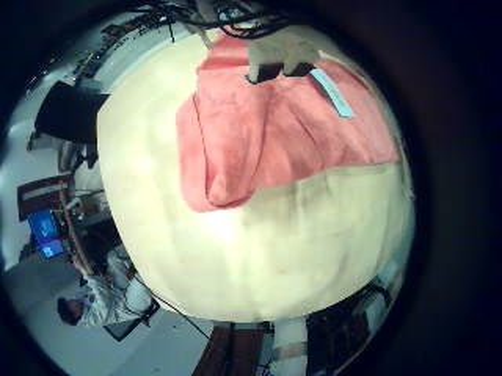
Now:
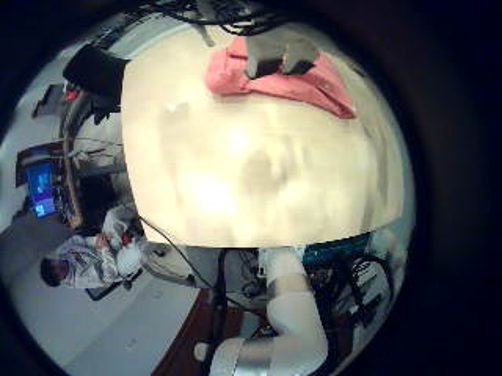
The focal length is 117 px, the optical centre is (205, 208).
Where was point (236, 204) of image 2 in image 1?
[245, 299]
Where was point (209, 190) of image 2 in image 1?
[217, 288]
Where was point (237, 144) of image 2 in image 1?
[245, 253]
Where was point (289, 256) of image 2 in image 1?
[295, 325]
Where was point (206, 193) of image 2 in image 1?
[214, 290]
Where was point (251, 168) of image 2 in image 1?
[261, 274]
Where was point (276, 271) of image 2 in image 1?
[281, 340]
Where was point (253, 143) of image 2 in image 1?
[264, 251]
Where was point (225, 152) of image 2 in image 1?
[230, 260]
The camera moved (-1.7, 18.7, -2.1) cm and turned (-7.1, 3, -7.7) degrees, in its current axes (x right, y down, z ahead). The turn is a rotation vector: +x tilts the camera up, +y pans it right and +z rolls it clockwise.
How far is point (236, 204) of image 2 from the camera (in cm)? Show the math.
Match in image 1: (245, 299)
Lens distortion: too large to triangulate
Estimated depth ≈ 25.3 cm
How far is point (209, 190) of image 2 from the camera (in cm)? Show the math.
Match in image 1: (217, 288)
Lens distortion: too large to triangulate
Estimated depth ≈ 26.3 cm
